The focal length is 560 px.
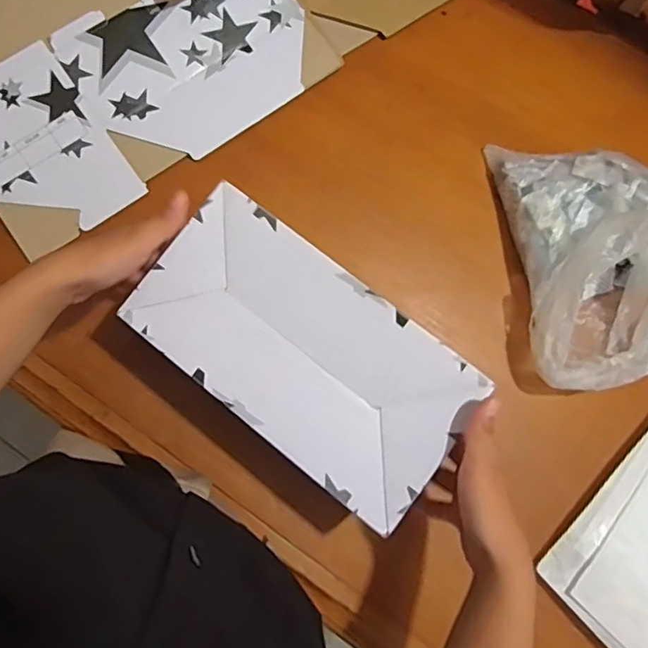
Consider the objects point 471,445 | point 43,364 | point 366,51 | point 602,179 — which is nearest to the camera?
point 471,445

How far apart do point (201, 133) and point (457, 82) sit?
0.325 meters

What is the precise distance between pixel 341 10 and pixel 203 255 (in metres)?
0.393

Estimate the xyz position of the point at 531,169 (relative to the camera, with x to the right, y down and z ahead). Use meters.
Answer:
(0.227, -0.174, 0.618)

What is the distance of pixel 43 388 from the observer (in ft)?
1.767

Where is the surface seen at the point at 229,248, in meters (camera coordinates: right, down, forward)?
(-0.082, -0.066, 0.470)

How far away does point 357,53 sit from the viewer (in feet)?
2.134

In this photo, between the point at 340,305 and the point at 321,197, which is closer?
the point at 340,305

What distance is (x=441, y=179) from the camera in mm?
637

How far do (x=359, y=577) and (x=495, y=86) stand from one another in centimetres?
57.0

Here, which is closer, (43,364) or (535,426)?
(43,364)

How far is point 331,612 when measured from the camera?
1.824ft

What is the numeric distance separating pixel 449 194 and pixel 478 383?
251mm

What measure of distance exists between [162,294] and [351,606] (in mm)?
326

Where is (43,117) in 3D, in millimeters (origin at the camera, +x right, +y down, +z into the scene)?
(-305, -224, 551)

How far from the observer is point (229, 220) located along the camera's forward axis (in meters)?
0.466

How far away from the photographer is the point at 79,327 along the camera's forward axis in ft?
1.805

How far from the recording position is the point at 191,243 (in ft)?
1.534

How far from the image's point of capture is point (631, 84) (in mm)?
725

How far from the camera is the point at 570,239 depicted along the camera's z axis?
1.972ft

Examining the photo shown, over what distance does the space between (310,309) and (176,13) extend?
1.269 ft

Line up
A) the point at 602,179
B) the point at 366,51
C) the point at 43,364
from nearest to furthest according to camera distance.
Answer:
1. the point at 43,364
2. the point at 602,179
3. the point at 366,51

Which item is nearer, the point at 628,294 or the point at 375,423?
the point at 375,423
